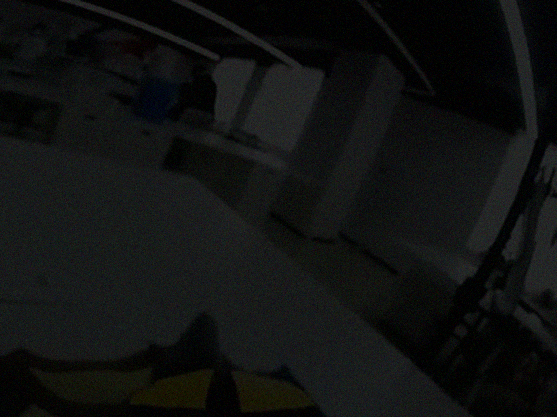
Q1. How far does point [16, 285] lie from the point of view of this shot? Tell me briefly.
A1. 0.24 m from the camera.

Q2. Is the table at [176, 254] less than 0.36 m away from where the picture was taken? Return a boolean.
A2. false

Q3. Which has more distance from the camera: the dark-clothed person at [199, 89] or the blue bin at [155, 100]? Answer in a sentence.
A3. The dark-clothed person lies farther out.

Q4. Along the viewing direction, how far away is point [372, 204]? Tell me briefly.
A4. 5.05 m from the camera.

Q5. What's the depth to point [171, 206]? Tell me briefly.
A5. About 0.67 m from the camera.

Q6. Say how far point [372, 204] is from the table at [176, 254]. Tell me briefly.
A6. Roughly 4.86 m.

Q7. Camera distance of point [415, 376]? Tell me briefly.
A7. Depth: 0.44 m.

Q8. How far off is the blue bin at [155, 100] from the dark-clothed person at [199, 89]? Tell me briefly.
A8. roughly 2.13 m

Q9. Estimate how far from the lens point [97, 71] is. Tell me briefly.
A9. Around 1.77 m.

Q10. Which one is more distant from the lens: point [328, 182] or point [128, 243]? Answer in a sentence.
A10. I think point [328, 182].

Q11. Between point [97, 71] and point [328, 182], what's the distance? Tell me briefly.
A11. Close to 3.11 m.

